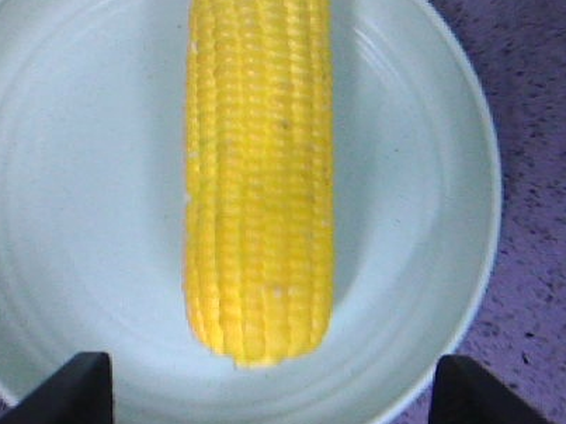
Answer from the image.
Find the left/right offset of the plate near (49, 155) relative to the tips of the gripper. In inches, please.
3.0 in left
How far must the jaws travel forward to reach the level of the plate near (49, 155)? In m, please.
about 0.130 m
